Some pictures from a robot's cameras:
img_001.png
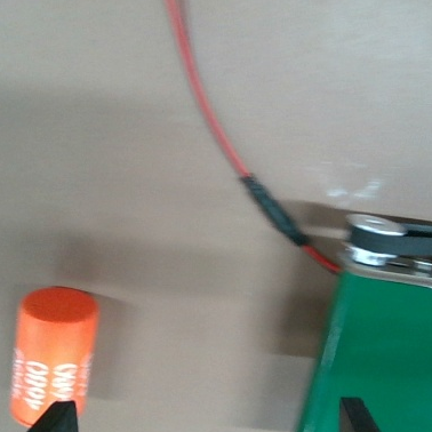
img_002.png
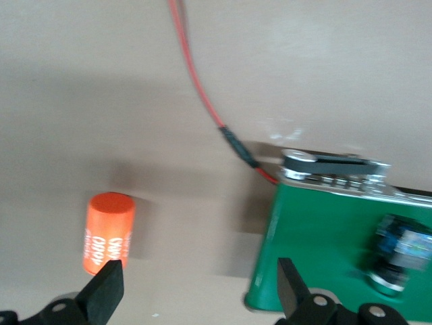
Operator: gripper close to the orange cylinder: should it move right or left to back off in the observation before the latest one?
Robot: Right.
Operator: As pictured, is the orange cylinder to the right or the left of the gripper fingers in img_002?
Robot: Left.
